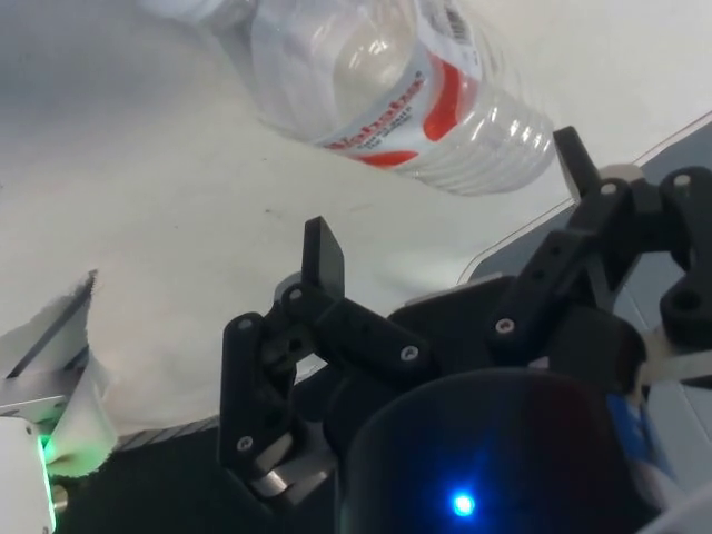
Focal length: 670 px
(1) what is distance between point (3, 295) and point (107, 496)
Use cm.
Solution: 58.0
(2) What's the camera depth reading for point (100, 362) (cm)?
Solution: 45.1
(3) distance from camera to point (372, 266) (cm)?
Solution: 57.3
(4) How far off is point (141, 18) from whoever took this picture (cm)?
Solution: 22.8
